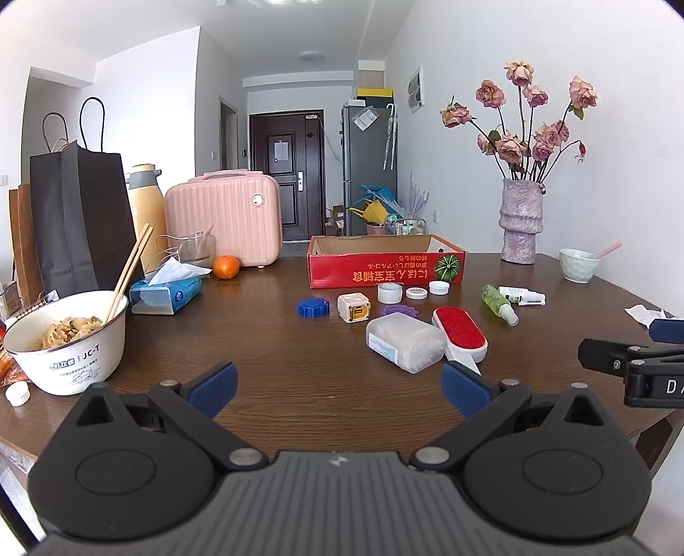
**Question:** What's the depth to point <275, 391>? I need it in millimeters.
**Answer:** ~329 mm

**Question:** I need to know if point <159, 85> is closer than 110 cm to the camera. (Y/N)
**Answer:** N

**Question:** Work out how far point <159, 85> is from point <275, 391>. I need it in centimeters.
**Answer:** ~334.0 cm

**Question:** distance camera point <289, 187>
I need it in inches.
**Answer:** ~191.5 in

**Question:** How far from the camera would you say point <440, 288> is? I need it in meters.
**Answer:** ~0.598 m

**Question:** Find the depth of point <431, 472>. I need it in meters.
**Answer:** ~0.055 m

